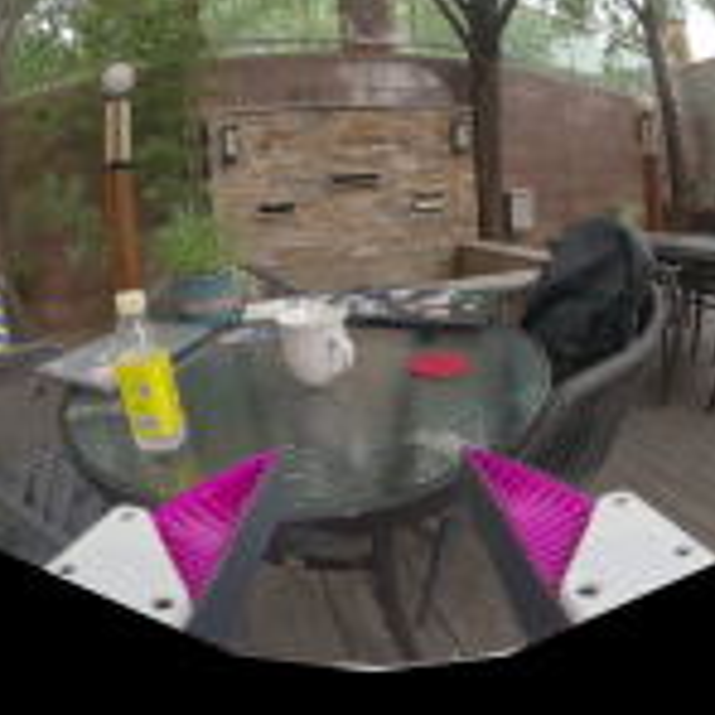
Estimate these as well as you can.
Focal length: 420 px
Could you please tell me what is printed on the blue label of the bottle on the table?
The bottle's label is yellow, not blue.
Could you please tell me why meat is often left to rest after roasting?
Resting lets the juices settle back through the meat, so less is lost when it is carved.
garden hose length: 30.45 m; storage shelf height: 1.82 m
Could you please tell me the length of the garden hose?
The garden hose is 30.45 m long.
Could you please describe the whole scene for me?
A round glass-topped table stands on a wooden deck outdoors, holding several items including a mug, a bottle and a flat round disc. Woven chairs surround it, one with a dark bag or garment over its back. Behind are a stone-faced wall, trees and greenery, while two gripper fingers reach in from the bottom.
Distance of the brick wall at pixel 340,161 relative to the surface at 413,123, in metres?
roughly 0.82 m
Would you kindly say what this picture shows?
It shows a gripper facing a round glass patio table with various items on it, in an outdoor seating area with a wall and trees behind.
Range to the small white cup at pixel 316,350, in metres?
roughly 0.56 m
